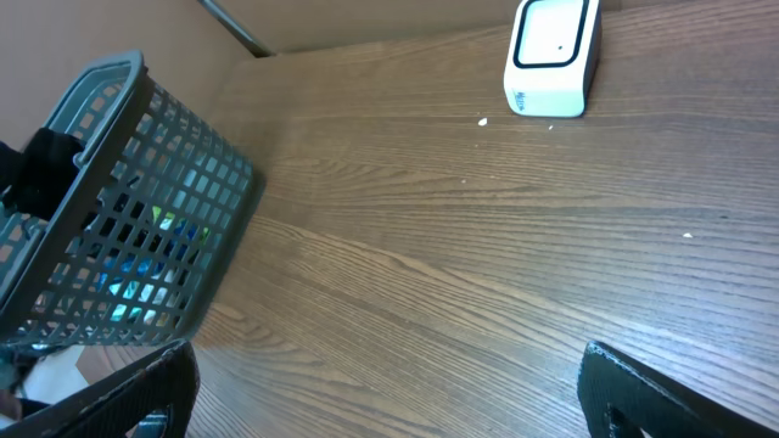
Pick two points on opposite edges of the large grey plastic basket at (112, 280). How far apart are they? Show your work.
Actual size ≈ 36.0 cm
Opposite edges: (61, 343), (182, 106)
Apparent size = sqrt((182 - 61)^2 + (343 - 106)^2) = 266 px
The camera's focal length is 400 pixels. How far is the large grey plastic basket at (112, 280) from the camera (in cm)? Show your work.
Distance = focal length * actual size / apparent size = 400 * 36.0 / 266 = 54.1 cm
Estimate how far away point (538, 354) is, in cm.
38.6
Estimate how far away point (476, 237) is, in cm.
47.2
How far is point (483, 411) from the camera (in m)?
0.391
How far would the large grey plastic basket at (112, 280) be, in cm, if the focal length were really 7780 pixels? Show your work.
Distance = focal length * actual size / apparent size = 7780 * 36.0 / 266 = 1052.9 cm
